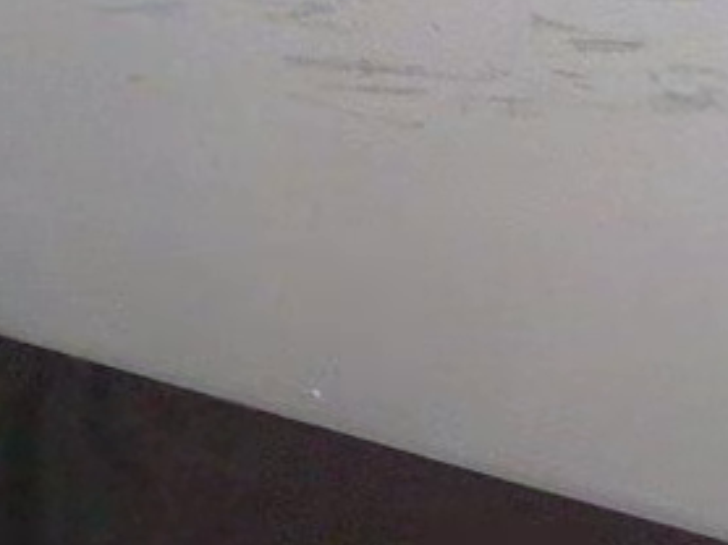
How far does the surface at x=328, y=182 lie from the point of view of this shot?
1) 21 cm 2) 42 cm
2)
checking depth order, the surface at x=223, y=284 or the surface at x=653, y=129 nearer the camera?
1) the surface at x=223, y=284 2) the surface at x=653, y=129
2)
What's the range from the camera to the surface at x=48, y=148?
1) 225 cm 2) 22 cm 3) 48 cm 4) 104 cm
3)
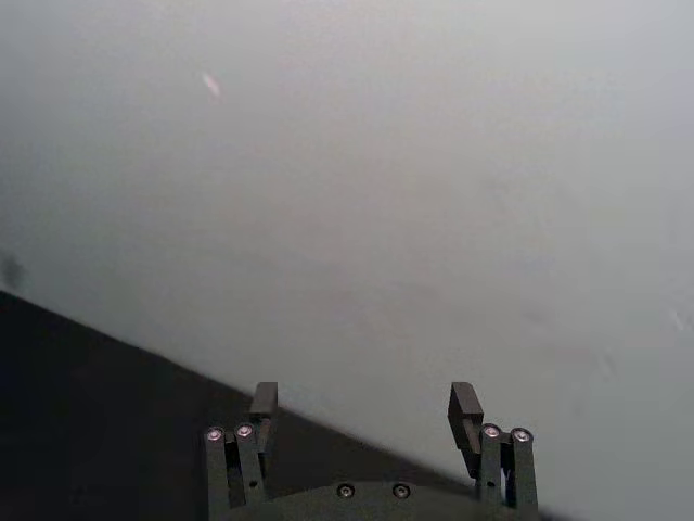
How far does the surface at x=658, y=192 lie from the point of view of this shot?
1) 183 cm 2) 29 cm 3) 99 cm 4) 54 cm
2)
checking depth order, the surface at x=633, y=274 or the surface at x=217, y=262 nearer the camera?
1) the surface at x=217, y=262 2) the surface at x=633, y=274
2)
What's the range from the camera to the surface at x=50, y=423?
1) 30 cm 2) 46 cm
2)
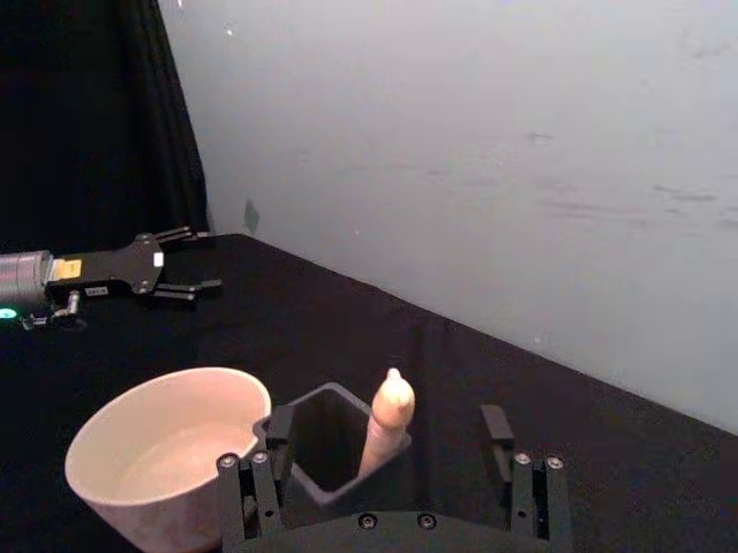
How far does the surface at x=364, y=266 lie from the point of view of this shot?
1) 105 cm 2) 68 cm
2)
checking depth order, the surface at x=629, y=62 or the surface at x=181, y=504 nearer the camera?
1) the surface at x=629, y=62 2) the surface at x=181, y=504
2)
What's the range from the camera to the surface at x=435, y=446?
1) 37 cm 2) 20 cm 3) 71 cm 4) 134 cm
1)
